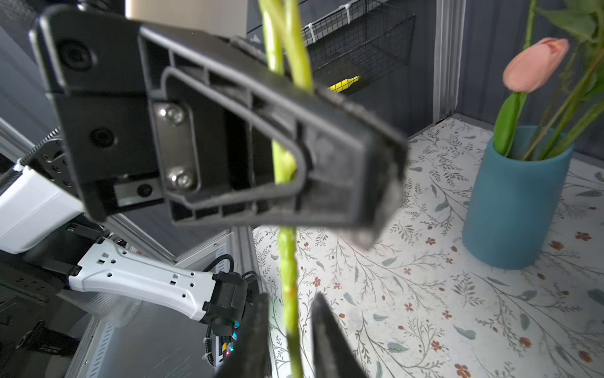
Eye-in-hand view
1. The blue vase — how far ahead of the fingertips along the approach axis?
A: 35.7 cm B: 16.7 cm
B: 16.7 cm
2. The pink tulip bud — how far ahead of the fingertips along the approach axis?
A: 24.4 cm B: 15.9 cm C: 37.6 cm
B: 15.9 cm
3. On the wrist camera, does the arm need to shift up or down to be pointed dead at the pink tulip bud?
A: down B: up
B: up
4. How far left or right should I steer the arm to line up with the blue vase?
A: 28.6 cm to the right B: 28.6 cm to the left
A: 28.6 cm to the right
